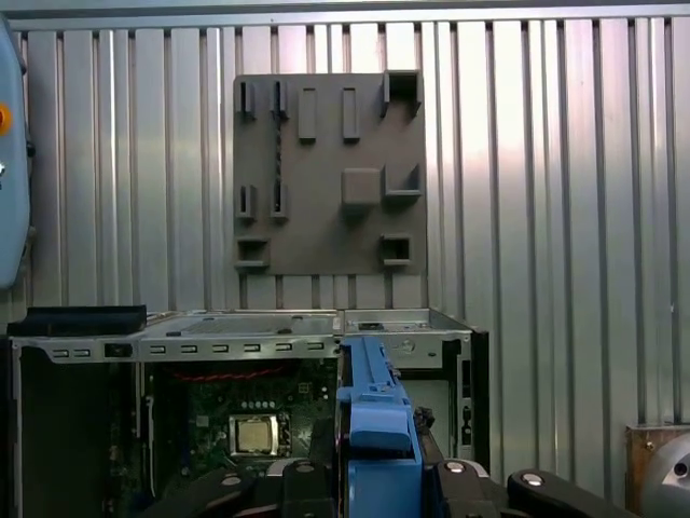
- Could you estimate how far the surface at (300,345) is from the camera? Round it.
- 30 centimeters
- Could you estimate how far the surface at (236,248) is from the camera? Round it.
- 42 centimeters
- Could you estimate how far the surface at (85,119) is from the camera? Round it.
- 47 centimeters
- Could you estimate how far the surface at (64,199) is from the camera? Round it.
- 47 centimeters
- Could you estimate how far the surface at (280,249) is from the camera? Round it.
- 46 centimeters
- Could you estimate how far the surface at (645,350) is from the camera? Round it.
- 47 centimeters
